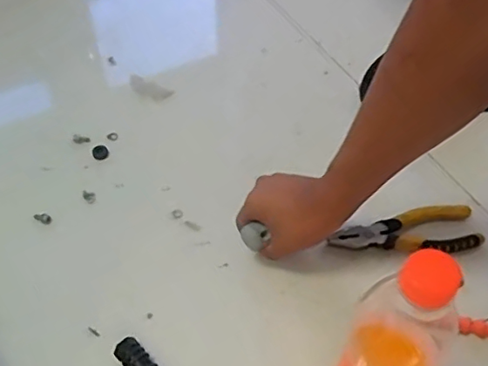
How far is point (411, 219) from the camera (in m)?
0.586
